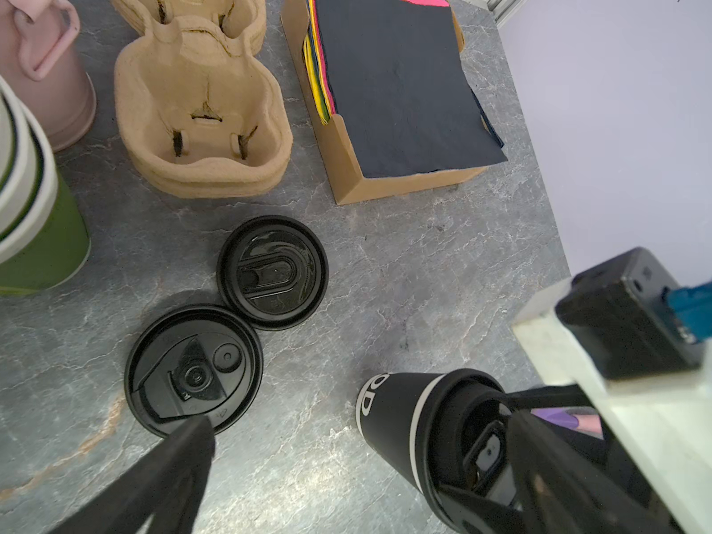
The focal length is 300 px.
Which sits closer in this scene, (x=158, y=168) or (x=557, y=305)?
(x=557, y=305)

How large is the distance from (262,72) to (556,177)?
1.605 ft

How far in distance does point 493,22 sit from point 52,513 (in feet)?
2.538

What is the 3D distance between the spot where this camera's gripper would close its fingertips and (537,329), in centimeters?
7.8

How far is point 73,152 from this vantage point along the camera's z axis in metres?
0.216

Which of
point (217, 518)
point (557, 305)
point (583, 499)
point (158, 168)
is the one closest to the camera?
point (583, 499)

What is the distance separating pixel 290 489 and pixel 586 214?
537 mm

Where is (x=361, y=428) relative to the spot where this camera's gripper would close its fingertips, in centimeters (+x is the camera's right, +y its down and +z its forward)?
(0.6, 8.3, 17.2)

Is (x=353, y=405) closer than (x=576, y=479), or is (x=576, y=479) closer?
(x=576, y=479)

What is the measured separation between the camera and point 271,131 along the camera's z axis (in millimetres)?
221

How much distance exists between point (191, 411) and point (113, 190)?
16.3 cm

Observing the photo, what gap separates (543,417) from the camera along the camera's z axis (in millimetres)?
177

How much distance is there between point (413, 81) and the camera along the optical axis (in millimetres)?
330

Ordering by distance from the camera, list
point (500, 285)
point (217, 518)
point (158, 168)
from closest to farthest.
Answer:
point (158, 168), point (217, 518), point (500, 285)

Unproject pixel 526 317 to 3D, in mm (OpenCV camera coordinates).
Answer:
(68, 19, 120)

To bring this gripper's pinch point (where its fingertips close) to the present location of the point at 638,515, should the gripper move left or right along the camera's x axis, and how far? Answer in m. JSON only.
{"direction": "right", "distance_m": 0.057}

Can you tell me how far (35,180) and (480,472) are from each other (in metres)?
0.252

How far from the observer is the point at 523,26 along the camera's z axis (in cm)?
52.8

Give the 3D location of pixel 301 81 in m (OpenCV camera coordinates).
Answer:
(-0.057, -0.180, 0.310)

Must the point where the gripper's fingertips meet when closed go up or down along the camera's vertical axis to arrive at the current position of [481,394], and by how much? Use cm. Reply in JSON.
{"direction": "down", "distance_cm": 2.5}

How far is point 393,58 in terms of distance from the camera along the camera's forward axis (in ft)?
1.043

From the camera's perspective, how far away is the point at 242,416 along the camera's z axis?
9.34 inches

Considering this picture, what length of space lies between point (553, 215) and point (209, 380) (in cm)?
54.3

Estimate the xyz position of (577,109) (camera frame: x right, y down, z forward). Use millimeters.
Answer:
(352, -235, 475)

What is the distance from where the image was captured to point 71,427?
0.191 meters

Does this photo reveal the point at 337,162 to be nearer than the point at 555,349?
No

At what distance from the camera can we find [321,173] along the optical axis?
1.013 ft
